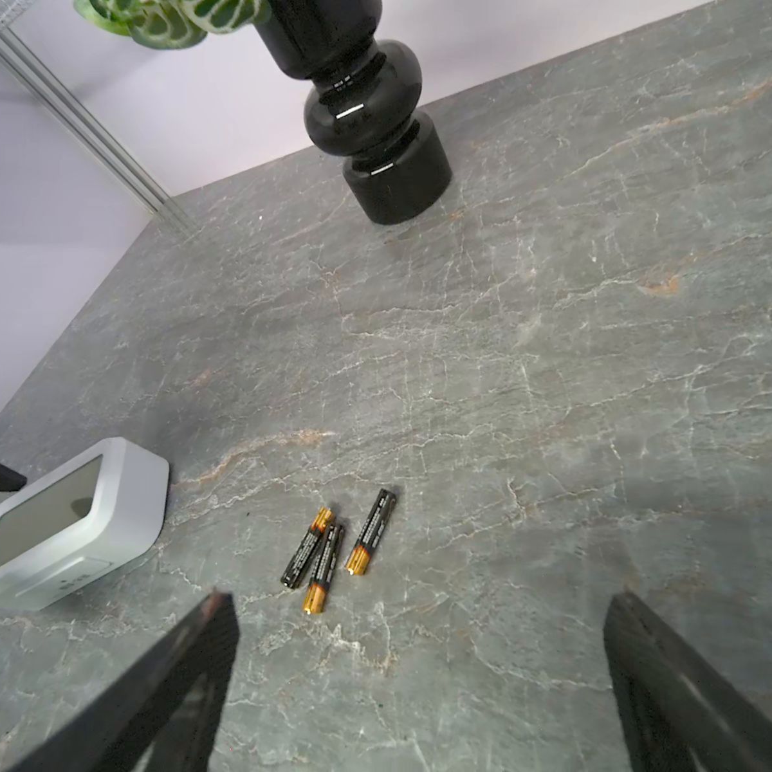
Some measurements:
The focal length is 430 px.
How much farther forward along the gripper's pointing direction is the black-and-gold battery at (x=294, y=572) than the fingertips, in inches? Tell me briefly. Close to 4.2 in.
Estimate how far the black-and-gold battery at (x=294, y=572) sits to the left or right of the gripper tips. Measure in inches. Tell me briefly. Best guess: 2.7 in to the left.
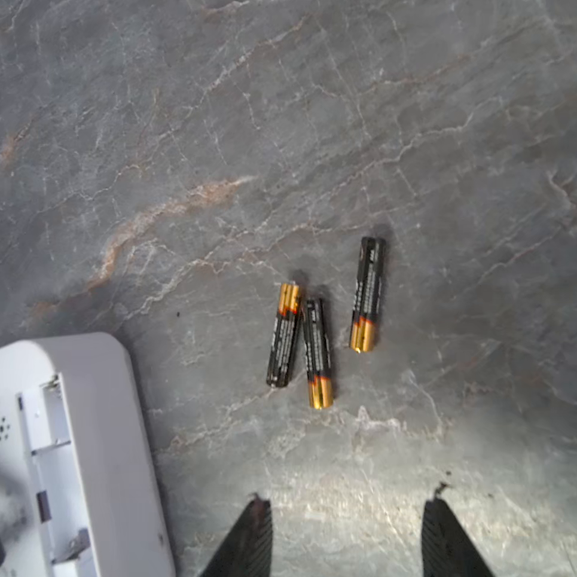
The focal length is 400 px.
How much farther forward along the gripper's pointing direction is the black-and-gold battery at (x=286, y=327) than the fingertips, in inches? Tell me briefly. Close to 3.4 in.
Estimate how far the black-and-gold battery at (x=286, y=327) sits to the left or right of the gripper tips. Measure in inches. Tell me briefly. Best guess: 1.0 in to the left.
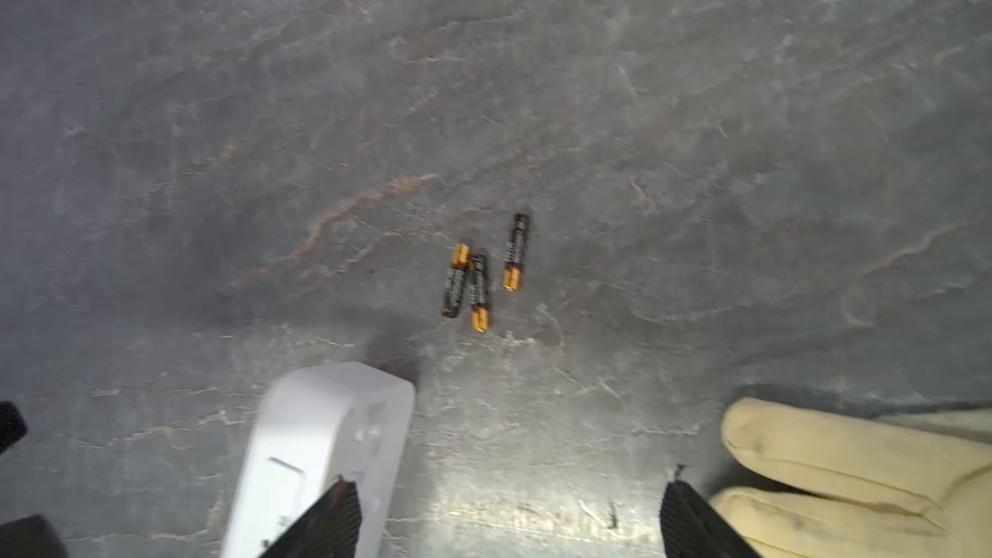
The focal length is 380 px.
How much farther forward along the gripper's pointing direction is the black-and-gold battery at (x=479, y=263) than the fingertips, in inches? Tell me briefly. Close to 6.2 in.
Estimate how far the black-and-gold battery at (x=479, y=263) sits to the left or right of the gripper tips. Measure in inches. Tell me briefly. Best guess: 0.7 in to the left.
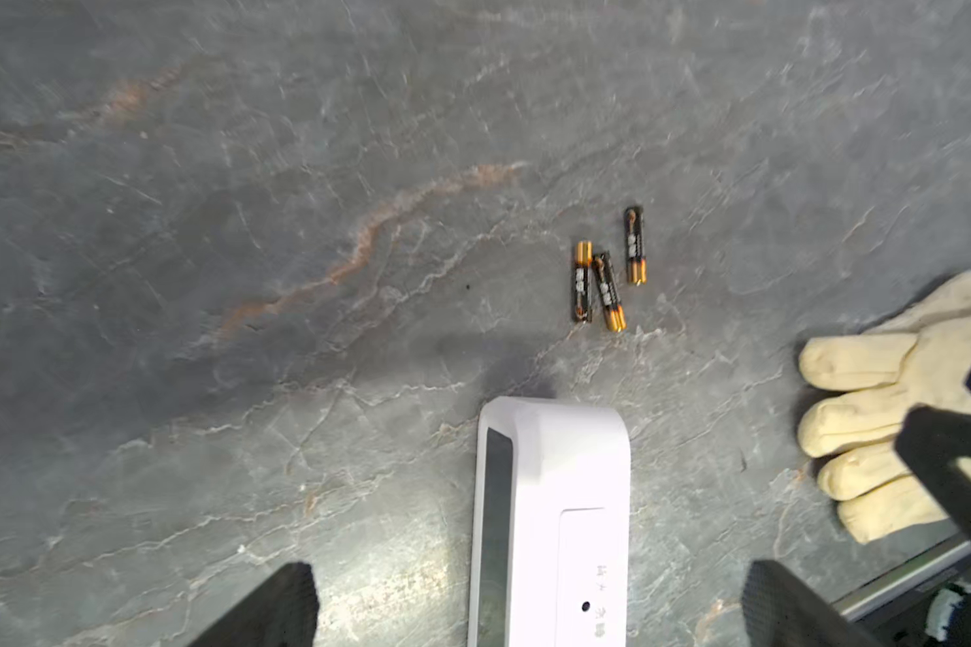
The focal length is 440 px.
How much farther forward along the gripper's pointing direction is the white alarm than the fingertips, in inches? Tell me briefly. Close to 1.4 in.
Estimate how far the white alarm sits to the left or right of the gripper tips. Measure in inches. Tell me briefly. Best guess: 0.4 in to the right.
